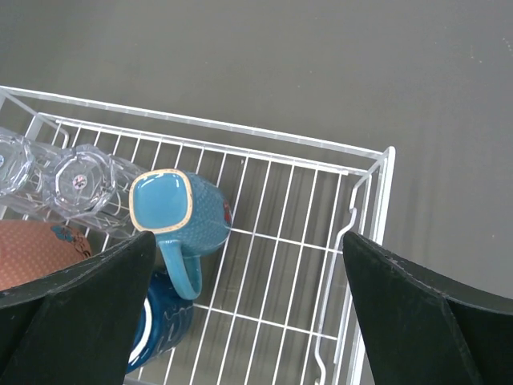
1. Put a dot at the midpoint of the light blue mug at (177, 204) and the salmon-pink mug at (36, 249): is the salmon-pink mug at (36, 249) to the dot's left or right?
left
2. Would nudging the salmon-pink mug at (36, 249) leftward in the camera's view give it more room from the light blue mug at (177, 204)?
yes
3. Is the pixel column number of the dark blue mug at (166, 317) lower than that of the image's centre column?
yes
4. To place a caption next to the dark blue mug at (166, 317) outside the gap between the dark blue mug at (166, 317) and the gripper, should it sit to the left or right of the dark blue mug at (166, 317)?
left
